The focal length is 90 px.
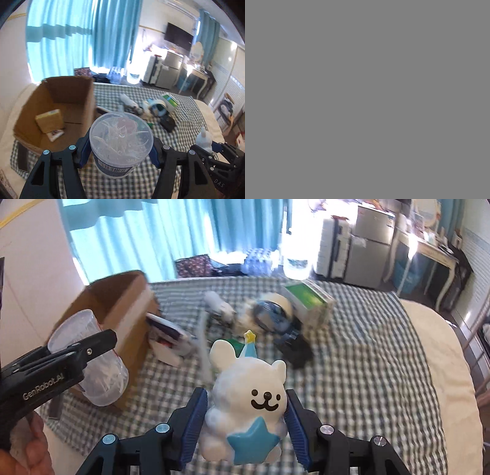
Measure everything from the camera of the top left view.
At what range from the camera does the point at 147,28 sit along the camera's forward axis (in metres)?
1.326

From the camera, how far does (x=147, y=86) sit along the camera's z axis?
1.758m

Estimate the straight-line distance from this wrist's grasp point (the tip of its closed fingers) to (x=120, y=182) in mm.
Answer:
215

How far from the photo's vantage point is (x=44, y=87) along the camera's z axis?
0.955 ft

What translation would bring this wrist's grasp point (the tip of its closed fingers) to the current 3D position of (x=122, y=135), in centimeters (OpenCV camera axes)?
(0.3, -0.5, -3.9)

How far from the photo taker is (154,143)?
8.4 centimetres

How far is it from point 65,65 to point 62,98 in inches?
33.62

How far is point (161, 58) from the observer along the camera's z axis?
139.5 cm

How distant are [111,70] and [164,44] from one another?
1.254 meters

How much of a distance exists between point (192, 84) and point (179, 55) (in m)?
1.088

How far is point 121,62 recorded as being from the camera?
6.245 feet

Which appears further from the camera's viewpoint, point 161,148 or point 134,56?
point 134,56

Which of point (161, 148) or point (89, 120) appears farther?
point (89, 120)

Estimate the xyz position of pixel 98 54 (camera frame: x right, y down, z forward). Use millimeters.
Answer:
(-445, -1084, 1810)

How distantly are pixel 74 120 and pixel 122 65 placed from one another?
6.149 ft

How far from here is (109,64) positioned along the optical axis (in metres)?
1.970

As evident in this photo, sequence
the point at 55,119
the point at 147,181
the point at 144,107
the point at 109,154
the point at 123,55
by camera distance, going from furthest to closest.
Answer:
the point at 123,55 > the point at 144,107 > the point at 55,119 > the point at 147,181 > the point at 109,154

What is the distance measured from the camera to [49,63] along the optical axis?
2.259 feet

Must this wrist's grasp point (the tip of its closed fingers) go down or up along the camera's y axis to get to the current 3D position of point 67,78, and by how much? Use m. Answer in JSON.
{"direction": "up", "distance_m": 0.131}

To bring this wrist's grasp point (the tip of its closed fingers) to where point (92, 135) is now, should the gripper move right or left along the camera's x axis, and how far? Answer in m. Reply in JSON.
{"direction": "left", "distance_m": 0.027}

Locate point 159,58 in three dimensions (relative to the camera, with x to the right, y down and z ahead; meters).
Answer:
(0.691, -0.794, 1.384)

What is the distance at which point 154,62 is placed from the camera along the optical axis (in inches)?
56.84

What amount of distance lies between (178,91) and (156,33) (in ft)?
4.427

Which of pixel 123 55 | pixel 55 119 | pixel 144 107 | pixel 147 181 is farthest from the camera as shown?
pixel 123 55

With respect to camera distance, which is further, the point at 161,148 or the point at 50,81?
the point at 50,81

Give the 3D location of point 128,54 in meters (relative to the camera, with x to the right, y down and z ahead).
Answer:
(0.212, -1.049, 1.784)

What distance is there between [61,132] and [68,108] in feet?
0.386
